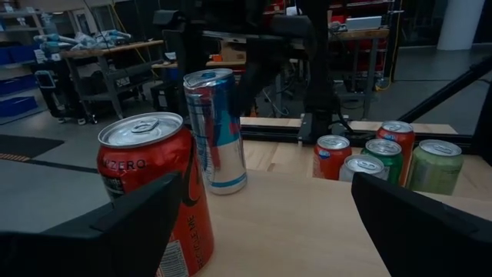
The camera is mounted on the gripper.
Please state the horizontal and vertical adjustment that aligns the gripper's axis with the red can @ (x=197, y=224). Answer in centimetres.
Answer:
In the tool frame, pointing the fingers straight at the red can @ (x=197, y=224) calls for a shift of 4.8 cm left and 6.5 cm down.
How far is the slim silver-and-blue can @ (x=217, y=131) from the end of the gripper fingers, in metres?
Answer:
The distance from the fingertips to the slim silver-and-blue can @ (x=217, y=131) is 0.148 m.
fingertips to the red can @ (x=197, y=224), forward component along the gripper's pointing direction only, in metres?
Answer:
The forward offset of the red can @ (x=197, y=224) from the gripper's fingertips along the gripper's axis is 0.055 m.
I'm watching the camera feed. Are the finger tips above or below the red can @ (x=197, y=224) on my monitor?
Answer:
The finger tips appear above the red can @ (x=197, y=224) in the photo.
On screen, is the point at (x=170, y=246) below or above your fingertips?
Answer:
The point at (x=170, y=246) appears below the fingertips in the photo.
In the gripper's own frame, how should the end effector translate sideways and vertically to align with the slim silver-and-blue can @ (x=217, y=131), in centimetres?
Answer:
Aligning the claw with the slim silver-and-blue can @ (x=217, y=131) in the tool frame takes 4.0 cm left and 2.1 cm down.
